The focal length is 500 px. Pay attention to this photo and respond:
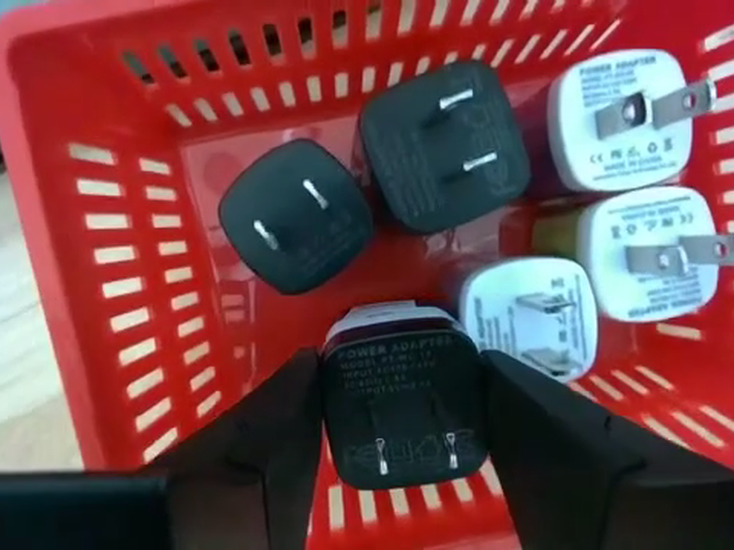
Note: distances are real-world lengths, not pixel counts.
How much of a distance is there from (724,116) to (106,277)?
0.136m

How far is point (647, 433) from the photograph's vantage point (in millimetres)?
68

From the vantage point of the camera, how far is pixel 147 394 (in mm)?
103

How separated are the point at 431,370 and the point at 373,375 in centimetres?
1.1

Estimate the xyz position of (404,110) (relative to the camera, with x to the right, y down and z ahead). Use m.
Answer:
(0.007, -0.033, 0.100)

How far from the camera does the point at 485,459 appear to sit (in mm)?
96

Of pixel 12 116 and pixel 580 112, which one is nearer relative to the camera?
pixel 12 116

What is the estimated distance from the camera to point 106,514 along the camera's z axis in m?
0.035

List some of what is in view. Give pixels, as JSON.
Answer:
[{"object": "red mesh basket", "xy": [75, 106]}]

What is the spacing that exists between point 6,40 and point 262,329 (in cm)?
8.8

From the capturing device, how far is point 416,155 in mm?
101

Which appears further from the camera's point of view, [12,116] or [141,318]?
[141,318]

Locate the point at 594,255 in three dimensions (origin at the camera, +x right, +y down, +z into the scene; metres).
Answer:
(0.050, -0.004, 0.110)

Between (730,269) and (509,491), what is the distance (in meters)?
0.078

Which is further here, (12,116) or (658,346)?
(658,346)

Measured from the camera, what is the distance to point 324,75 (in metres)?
0.119

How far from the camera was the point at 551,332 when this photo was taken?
0.107 metres

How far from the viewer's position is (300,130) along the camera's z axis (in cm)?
13.8
